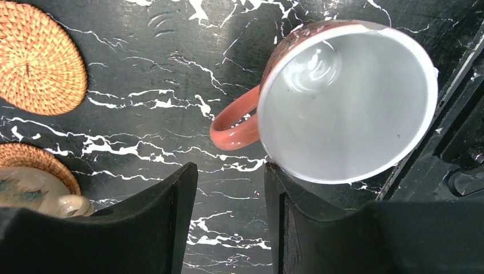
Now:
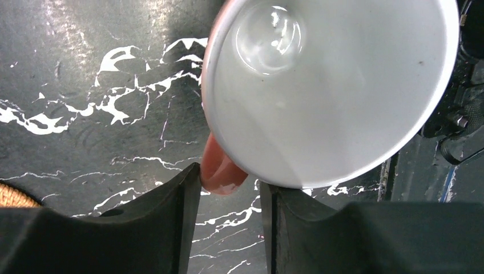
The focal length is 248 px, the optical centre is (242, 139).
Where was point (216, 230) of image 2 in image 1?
[222, 168]
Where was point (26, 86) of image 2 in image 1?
out of view
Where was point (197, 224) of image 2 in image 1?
[209, 154]
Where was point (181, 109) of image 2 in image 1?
[255, 34]
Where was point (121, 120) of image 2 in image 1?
[200, 19]
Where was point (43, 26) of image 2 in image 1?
out of view
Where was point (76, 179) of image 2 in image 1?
[129, 58]
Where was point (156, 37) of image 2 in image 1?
out of view
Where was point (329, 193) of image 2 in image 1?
hidden
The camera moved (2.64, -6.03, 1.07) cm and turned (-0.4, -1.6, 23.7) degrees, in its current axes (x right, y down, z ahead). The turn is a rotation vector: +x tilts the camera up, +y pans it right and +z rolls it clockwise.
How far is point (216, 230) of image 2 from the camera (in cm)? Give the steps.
Same point in image 1: (222, 168)
Lens distortion: small
Without the rotation = (222, 168) rotated by (0.4, 1.6, -23.7) degrees = (242, 170)
Disparity in y = 170 − 230 = -60 px
Pixels from centre = 170 − 139 = 31 px
Depth = (focal length × move down − pixels from centre × move ahead) ÷ disparity = (248 × (-6.03) − 31 × 1.07) ÷ (-60) = (-1495.44 − 33.17) ÷ (-60) = -1528.61 ÷ (-60) = 25.5 cm
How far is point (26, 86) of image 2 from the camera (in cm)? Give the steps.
Same point in image 1: out of view, so can't triangulate
Estimated depth ≈ 16.2 cm
